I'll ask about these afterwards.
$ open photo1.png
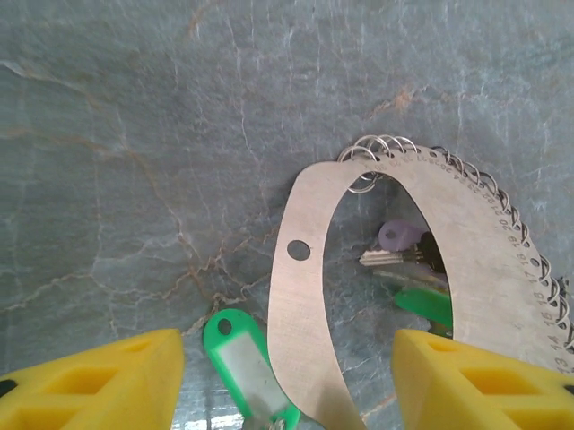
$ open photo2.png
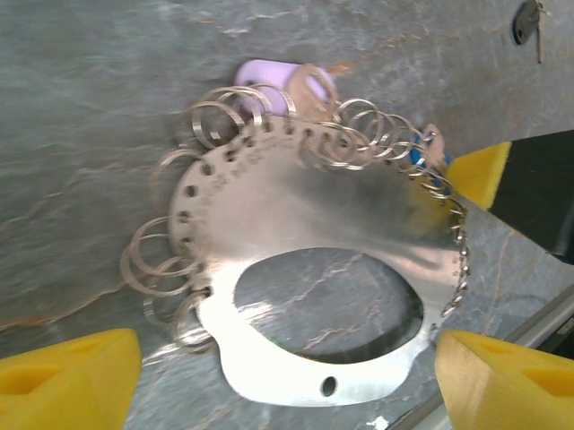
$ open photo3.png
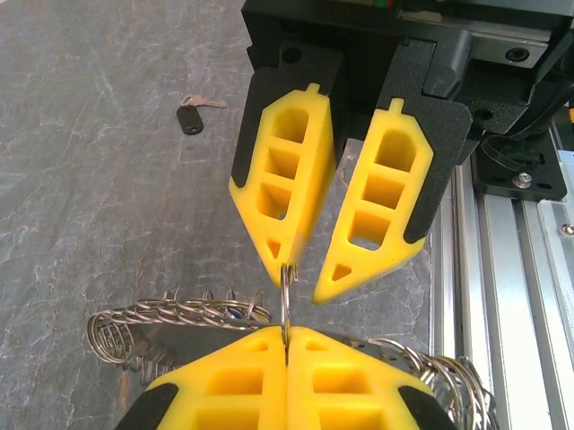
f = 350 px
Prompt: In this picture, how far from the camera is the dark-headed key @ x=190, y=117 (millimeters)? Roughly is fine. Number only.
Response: 373

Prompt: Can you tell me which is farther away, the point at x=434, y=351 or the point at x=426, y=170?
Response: point at x=434, y=351

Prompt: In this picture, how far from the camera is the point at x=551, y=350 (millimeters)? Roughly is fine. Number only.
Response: 220

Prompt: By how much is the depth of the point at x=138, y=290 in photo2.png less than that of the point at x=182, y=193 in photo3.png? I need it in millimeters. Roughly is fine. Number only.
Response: 195

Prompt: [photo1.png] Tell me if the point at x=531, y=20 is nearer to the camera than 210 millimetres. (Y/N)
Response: N

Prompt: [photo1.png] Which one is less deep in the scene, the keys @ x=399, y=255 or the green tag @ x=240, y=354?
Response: green tag

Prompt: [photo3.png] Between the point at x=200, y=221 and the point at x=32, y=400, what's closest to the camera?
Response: point at x=32, y=400

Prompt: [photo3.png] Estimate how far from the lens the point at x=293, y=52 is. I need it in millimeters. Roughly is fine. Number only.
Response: 115

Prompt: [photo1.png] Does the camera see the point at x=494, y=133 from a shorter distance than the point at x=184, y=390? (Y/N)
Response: N

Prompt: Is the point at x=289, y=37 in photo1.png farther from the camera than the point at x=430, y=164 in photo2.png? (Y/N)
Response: N

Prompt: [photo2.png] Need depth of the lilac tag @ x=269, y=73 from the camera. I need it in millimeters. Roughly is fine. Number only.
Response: 139

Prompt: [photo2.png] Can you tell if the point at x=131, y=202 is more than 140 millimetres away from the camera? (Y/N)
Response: N

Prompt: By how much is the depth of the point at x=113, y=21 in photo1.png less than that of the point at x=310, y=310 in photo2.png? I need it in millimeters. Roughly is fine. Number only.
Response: 41

